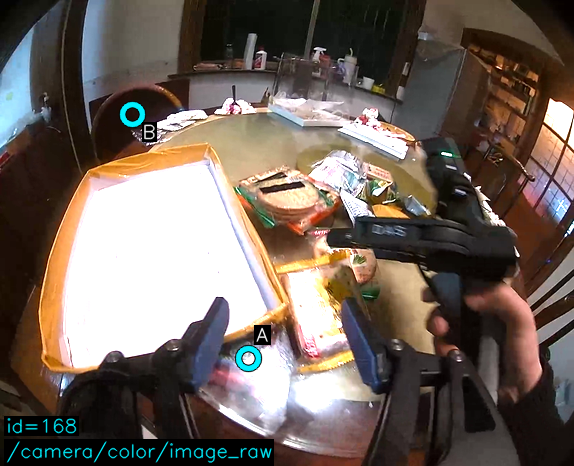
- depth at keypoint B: 111.2 centimeters
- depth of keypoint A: 16.3 centimeters
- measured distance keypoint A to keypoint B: 169.6 centimeters
